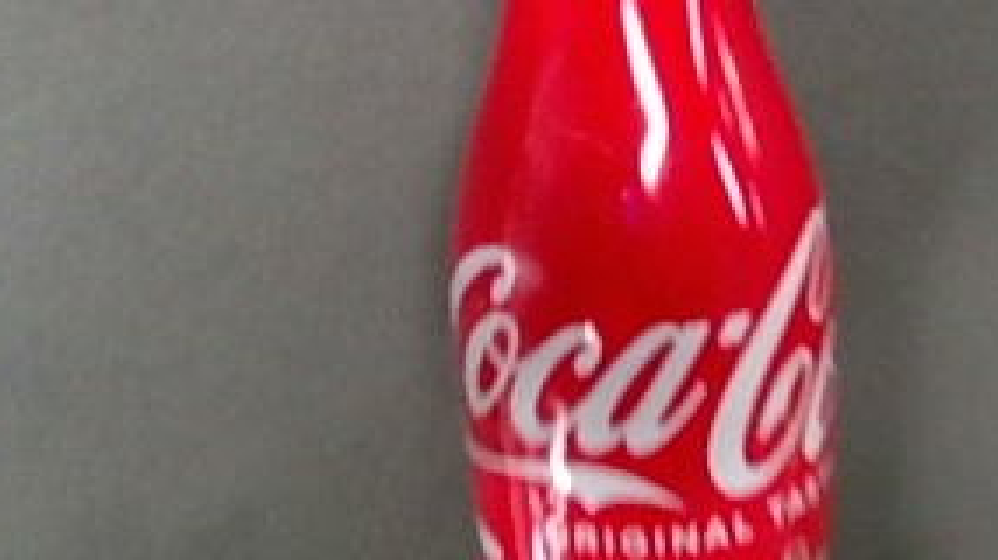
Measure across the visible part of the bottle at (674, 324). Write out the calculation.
True size ≈ 4.5 cm
Endpoints: (458, 332), (832, 319)
Size in pixels = sqrt((832 - 458)^2 + (332 - 319)^2) = 374 px
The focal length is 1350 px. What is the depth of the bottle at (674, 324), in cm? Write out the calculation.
Depth = focal length * true size / size in pixels = 1350 * 4.5 / 374 = 16.2 cm
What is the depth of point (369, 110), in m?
0.195
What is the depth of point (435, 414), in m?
0.207
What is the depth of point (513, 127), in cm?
15.7
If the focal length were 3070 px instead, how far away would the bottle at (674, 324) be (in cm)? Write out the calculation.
Depth = focal length * true size / size in pixels = 3070 * 4.5 / 374 = 36.9 cm
